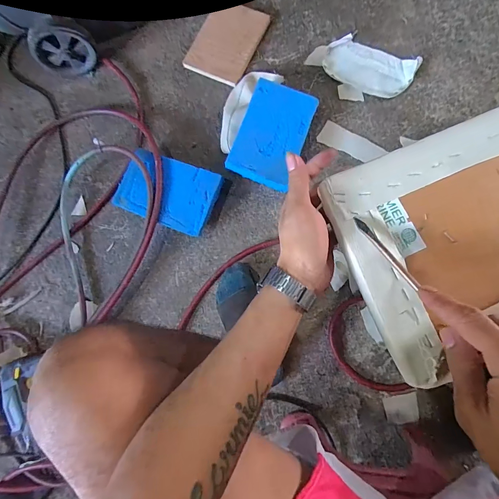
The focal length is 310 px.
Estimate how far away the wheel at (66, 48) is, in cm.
72.2
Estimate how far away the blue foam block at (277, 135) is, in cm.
67.3
